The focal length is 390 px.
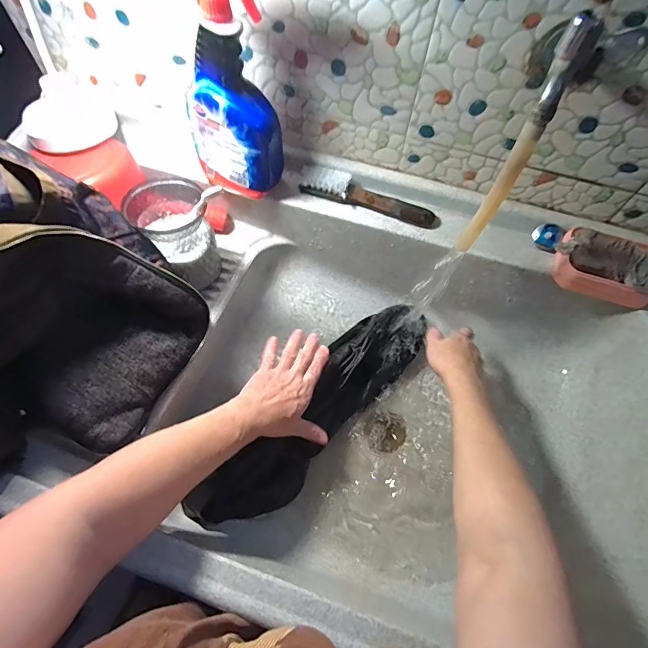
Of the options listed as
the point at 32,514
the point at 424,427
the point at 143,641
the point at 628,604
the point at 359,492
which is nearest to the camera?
the point at 143,641

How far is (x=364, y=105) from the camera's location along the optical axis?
0.512 m

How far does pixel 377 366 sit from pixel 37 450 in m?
0.449

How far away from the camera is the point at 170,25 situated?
505 millimetres

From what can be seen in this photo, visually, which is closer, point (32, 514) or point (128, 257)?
point (32, 514)

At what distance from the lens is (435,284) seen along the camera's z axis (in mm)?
552

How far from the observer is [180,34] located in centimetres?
51.2

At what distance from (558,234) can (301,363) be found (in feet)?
1.291

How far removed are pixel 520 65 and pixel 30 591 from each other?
0.603 meters

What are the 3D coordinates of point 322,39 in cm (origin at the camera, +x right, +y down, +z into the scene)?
(-0.1, -33.1, 45.8)

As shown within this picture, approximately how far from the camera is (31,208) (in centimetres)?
38.6

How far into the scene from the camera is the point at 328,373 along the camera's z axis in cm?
59.3

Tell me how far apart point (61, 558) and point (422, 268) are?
20.73 inches

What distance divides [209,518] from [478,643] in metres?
0.332

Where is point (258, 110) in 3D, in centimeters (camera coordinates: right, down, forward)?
(-8.2, -26.7, 49.1)

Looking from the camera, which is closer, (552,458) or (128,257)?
(128,257)

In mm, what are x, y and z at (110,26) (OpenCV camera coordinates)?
(-286, -400, 528)

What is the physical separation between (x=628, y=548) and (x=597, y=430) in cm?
15.6

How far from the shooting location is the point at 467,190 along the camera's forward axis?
56.6cm

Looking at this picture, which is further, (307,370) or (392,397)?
(392,397)

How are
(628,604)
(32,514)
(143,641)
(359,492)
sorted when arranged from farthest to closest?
(359,492), (628,604), (32,514), (143,641)

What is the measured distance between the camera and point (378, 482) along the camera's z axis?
56.4 centimetres

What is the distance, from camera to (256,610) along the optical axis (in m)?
0.345
